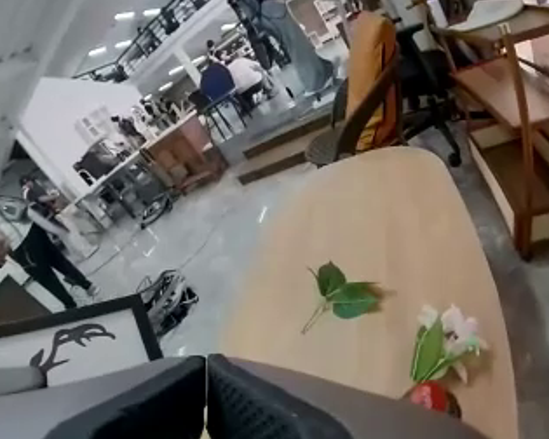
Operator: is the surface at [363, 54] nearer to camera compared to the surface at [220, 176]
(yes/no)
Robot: Yes
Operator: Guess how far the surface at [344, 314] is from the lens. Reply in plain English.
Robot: The image puts the surface at [344, 314] at a depth of 1.5 feet.
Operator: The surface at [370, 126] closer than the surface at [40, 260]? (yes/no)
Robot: Yes
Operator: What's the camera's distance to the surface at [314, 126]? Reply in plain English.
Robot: The depth at the surface at [314, 126] is 7.4 feet.
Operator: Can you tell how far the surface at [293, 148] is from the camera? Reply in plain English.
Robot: The distance between the lens and the surface at [293, 148] is 7.2 feet.
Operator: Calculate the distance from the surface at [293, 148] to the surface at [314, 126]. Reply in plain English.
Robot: Taking depth into account, the surface at [293, 148] and the surface at [314, 126] are 0.9 feet apart.
